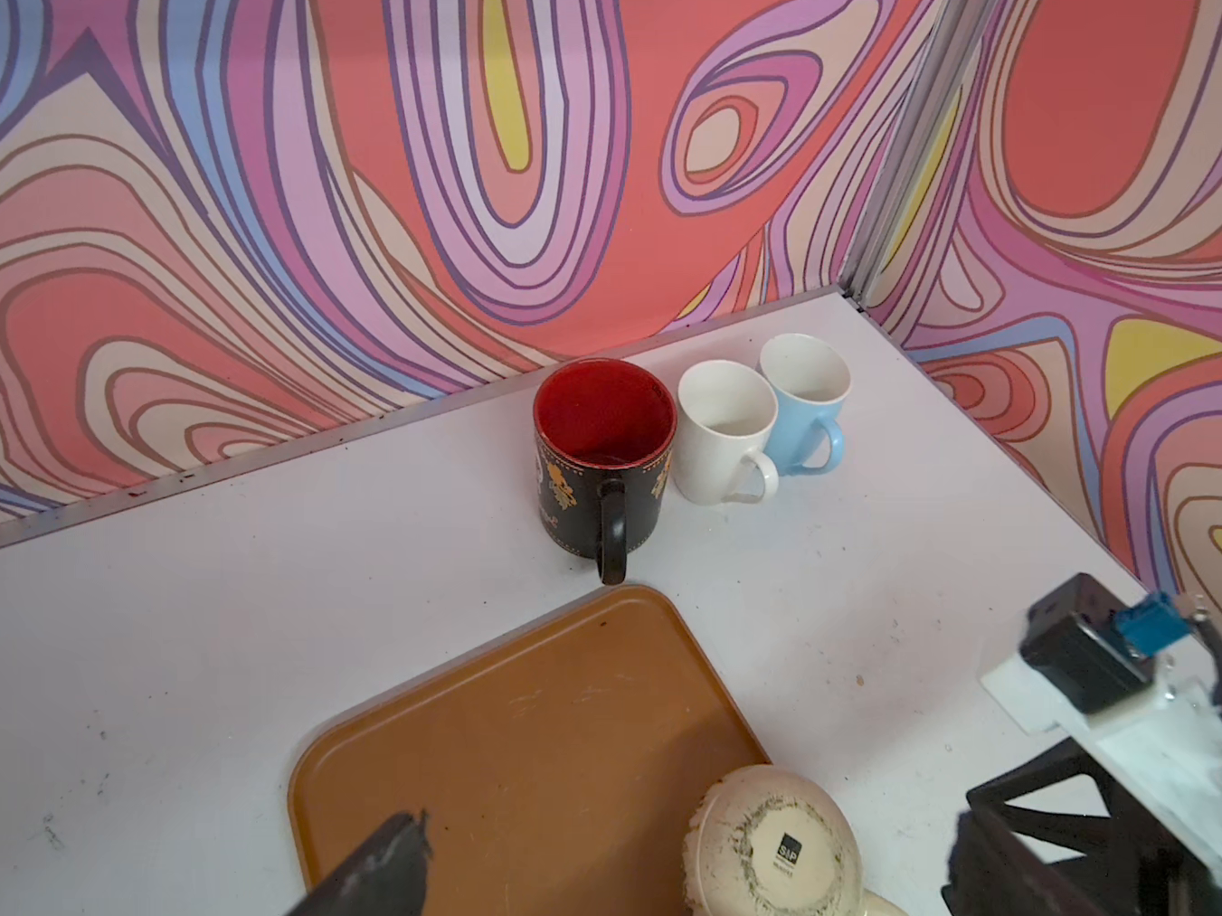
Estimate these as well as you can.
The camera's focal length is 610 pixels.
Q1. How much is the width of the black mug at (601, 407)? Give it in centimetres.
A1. 9.0cm

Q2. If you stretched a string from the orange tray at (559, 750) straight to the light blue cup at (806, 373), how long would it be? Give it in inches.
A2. 14.0in

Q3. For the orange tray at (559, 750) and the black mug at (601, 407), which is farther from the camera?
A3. The black mug

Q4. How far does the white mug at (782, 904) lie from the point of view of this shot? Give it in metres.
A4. 0.299m

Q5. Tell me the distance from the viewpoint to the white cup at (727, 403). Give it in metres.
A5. 0.533m

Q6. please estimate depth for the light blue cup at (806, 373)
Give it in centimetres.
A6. 54.6cm

